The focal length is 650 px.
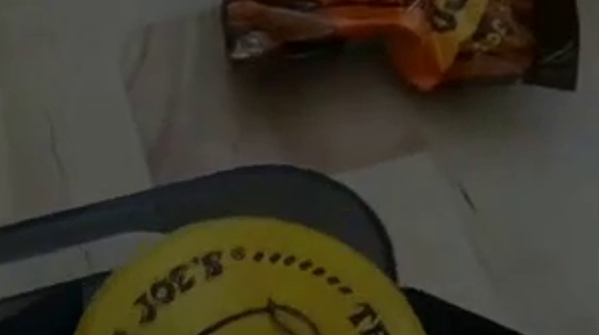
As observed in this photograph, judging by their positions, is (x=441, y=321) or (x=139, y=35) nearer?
(x=441, y=321)

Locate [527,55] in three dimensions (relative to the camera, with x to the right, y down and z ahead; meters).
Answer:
(0.070, -0.035, 0.224)

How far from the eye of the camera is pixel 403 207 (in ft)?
0.71

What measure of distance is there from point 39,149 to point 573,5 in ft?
0.61

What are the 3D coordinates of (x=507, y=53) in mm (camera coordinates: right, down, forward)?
(65, -36, 225)

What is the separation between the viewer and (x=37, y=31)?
23.8cm

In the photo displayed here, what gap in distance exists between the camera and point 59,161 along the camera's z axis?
21.4cm

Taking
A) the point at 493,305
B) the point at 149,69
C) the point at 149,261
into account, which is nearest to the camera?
the point at 149,261

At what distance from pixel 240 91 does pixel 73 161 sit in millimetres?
63

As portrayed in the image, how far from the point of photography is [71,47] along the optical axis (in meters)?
0.24

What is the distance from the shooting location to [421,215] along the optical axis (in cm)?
21.7

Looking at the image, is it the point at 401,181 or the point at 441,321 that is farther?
the point at 401,181

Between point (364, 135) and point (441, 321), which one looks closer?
point (441, 321)

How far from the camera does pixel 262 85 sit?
0.23 meters

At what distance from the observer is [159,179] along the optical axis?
0.21m

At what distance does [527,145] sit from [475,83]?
28 mm

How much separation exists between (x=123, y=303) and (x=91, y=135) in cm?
15.4

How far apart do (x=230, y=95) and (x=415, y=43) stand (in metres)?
0.06

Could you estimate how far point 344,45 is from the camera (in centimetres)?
24.5

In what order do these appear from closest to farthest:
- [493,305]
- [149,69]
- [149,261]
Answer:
[149,261] < [493,305] < [149,69]

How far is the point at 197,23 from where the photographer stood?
9.63 inches

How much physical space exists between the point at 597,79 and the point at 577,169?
37mm

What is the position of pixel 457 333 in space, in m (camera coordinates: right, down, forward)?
(0.020, 0.022, 0.089)
